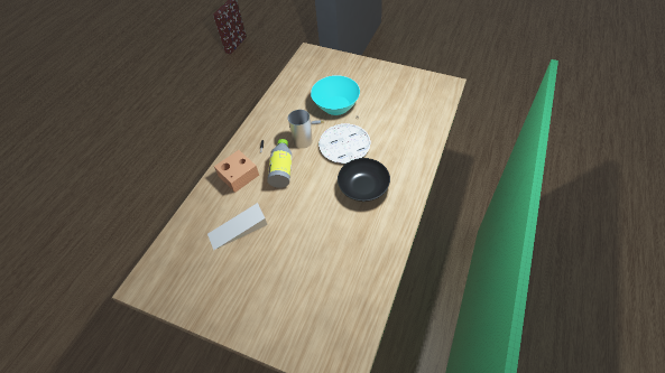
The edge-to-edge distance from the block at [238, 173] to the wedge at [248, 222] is 3.4 inches.
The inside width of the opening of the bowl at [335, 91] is 5.9 inches.
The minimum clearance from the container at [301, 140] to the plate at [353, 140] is 0.9 inches.
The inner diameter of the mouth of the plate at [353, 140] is 5.7 inches.
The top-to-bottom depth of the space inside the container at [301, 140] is 3.8 inches.
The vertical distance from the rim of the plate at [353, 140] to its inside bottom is 0.4 inches.
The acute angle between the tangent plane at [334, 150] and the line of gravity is 89°.
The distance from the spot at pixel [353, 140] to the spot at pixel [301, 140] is 6.2 inches.
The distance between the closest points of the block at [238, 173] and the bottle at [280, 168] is 1.3 inches.
